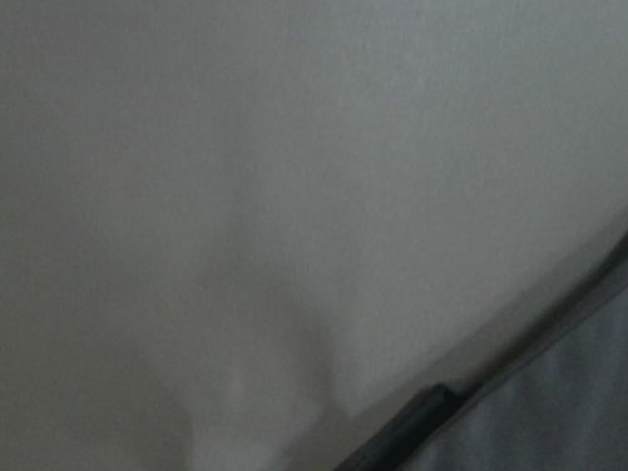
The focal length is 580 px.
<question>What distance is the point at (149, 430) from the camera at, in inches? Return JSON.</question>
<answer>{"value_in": 7}</answer>
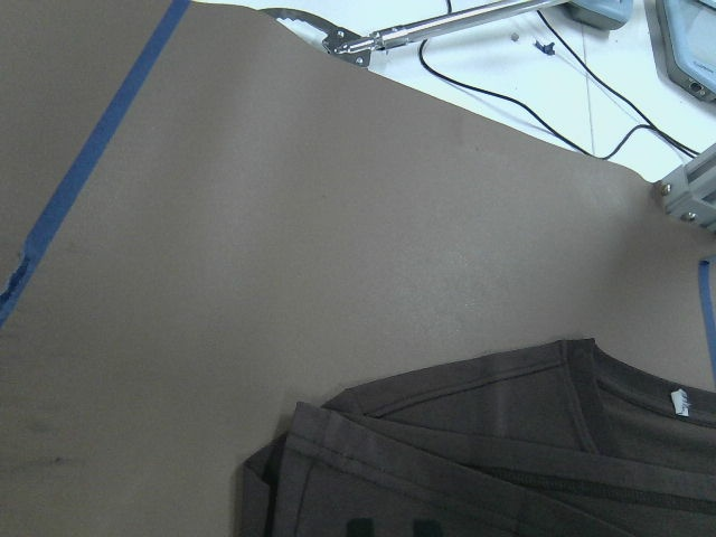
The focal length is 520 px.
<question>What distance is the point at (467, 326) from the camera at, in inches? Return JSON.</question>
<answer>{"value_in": 12}</answer>
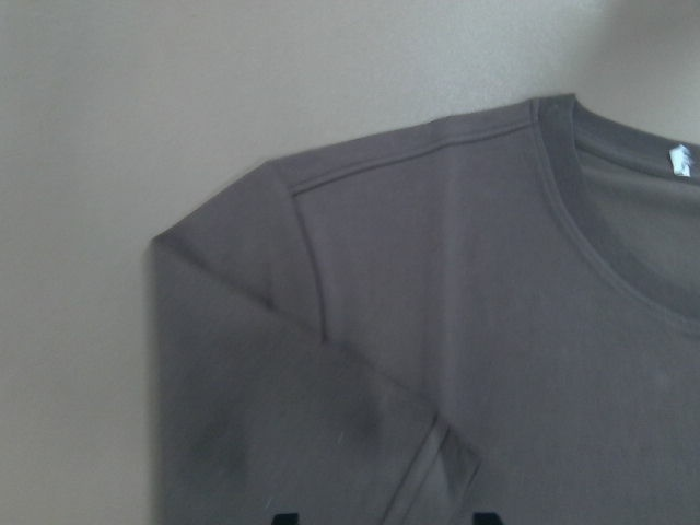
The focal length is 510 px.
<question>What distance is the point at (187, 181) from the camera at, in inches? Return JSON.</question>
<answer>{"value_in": 8}</answer>
